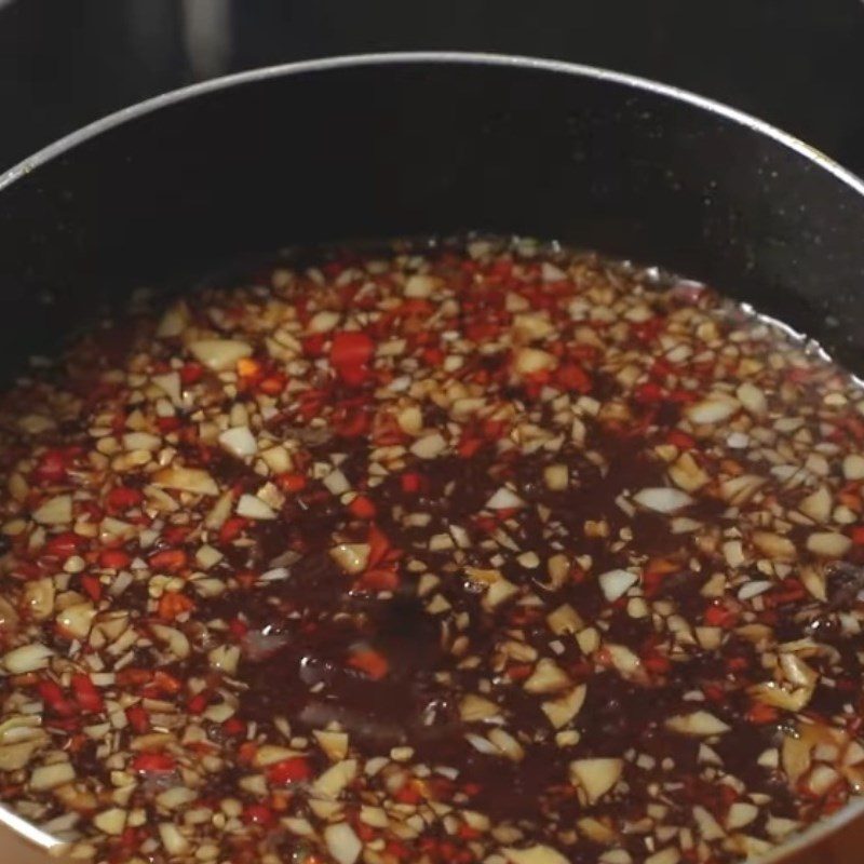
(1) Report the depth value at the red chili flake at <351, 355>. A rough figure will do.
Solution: around 480 mm
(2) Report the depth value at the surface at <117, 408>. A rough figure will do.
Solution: around 471 mm
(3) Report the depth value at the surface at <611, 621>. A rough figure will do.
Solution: around 433 mm
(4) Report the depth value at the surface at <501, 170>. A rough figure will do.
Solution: around 495 mm
